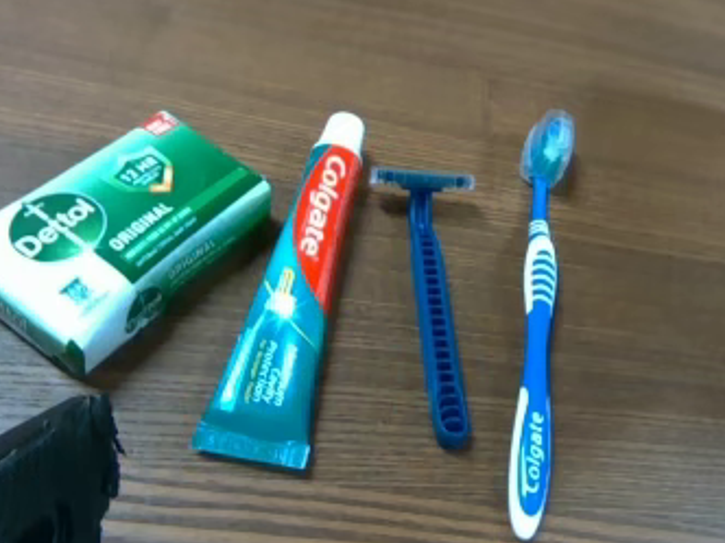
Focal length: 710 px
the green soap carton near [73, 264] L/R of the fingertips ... Left.
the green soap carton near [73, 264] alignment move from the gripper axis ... 117 millimeters to the left, 45 millimeters down.
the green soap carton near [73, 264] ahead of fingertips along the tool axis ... 109 millimeters.
